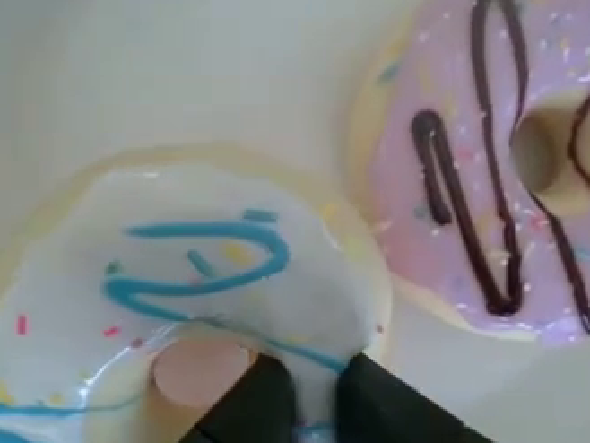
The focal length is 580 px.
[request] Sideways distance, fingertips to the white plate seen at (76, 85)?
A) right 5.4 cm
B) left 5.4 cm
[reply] B
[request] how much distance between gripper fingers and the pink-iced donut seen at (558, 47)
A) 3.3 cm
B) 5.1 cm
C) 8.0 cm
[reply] C
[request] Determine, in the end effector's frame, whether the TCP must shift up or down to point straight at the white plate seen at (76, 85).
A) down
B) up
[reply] B
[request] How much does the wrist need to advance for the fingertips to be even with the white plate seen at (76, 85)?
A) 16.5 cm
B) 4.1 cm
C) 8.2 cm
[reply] B
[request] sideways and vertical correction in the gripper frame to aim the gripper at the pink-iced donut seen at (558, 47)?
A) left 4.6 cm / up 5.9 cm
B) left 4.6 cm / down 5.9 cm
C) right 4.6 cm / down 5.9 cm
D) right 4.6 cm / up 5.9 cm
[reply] D
